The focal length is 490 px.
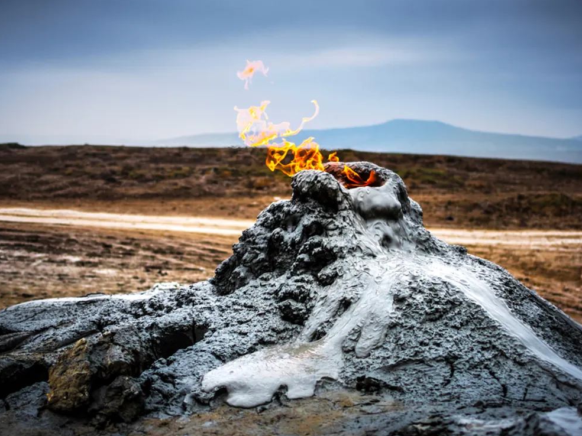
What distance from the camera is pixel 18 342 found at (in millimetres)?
4267

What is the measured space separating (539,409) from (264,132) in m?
3.36

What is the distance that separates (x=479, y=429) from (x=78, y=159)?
30.2 meters

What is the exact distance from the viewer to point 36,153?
3088 centimetres

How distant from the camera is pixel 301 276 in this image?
4.24 meters

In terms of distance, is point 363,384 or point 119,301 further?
point 119,301

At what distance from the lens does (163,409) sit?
3204 mm

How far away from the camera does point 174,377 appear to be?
11.5 feet

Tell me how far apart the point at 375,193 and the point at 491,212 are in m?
14.6

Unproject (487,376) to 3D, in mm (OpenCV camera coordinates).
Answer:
(1266, 1020, 3226)

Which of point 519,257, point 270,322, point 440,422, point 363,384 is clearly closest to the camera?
point 440,422

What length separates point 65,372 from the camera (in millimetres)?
3143

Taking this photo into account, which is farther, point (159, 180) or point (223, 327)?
point (159, 180)

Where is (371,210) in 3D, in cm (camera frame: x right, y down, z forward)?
(73, -7, 451)

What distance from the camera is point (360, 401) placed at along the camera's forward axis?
10.2ft

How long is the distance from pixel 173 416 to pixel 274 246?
1.91 m

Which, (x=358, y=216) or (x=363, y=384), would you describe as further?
(x=358, y=216)

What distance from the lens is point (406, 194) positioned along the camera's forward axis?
5.01m

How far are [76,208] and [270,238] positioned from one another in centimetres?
1487

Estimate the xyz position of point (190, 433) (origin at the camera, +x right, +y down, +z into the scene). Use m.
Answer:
(-0.59, 1.26, 2.88)

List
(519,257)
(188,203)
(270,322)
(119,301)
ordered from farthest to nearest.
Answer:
(188,203) > (519,257) > (119,301) > (270,322)

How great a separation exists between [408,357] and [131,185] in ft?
68.4

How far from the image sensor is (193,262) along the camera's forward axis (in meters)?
10.9
